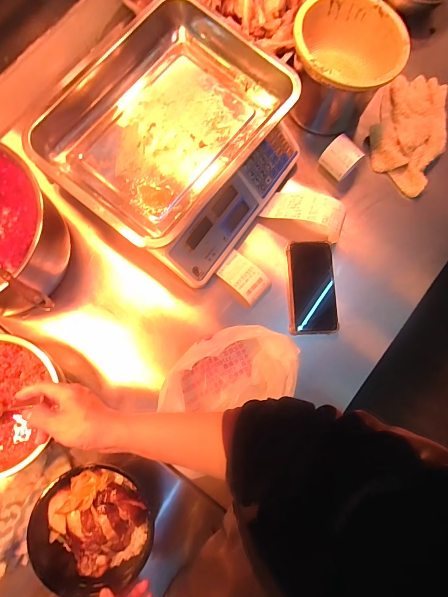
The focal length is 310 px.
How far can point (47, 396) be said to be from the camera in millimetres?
347

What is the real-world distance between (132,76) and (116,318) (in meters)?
0.40

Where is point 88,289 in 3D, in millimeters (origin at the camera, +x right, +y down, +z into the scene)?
(-245, -15, 550)

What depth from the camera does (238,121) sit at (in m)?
0.52

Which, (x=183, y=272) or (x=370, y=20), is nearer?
(x=183, y=272)

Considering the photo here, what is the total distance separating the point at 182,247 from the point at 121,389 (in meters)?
0.26

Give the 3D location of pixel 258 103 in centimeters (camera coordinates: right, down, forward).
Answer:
(5.7, -31.6, 52.1)

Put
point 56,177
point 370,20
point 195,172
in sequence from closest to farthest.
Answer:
point 56,177
point 195,172
point 370,20

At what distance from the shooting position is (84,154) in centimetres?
48.8

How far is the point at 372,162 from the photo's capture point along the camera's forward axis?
0.63m

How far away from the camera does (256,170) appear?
1.809 ft

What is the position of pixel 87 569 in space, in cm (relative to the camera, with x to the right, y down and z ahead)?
(-19.4, 38.5, 40.8)

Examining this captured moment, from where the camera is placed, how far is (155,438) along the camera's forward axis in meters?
0.32

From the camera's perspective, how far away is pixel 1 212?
432 mm

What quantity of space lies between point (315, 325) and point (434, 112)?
47.9cm

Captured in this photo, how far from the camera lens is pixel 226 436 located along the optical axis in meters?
0.30

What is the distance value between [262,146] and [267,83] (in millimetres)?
86

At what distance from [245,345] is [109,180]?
34.7 centimetres

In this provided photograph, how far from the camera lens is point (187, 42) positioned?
0.54 metres

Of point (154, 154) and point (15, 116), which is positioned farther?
point (15, 116)

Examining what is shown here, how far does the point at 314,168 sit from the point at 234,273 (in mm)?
281

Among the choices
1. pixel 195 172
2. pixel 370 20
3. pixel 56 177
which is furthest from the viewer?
pixel 370 20

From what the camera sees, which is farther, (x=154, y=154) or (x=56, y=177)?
(x=154, y=154)
